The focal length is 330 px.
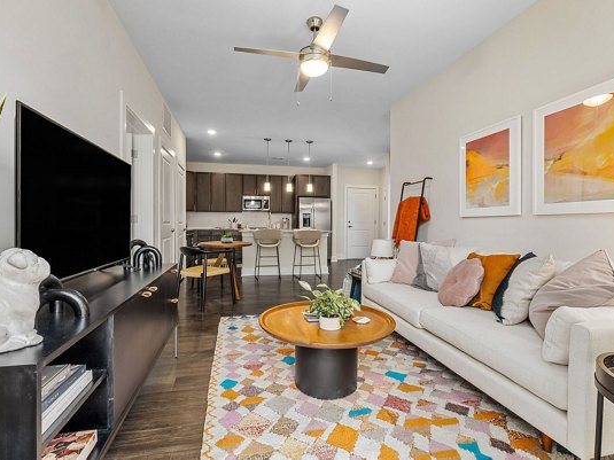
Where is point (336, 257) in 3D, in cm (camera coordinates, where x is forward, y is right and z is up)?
(897, 80, -74)

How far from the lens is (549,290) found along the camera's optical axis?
5.92ft

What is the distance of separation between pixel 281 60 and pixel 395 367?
118 inches

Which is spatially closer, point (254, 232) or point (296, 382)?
point (296, 382)

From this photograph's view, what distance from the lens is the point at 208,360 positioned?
2.47 m

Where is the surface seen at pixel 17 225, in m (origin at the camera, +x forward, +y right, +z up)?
(1.14, -1.00, 0.02)

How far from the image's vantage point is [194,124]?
544 cm

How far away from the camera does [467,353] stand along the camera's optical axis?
6.35 ft

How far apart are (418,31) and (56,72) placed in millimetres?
2670

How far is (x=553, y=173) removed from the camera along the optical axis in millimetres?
2364

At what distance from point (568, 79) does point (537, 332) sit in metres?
1.74

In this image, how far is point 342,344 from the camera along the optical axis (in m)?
1.81

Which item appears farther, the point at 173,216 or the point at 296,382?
the point at 173,216

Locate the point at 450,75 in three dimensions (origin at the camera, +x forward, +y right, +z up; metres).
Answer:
(3.44, 1.48, 1.60)

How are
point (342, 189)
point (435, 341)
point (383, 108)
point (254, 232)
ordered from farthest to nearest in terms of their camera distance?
point (342, 189), point (254, 232), point (383, 108), point (435, 341)

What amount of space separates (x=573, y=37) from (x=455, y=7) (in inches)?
32.3

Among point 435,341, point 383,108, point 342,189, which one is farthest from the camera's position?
point 342,189

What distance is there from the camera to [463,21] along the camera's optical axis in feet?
8.86

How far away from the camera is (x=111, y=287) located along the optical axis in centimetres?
175

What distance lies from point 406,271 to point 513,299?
1.22 m

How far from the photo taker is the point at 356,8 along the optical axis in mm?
2523

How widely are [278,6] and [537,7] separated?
1939 millimetres

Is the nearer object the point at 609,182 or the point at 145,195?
the point at 609,182
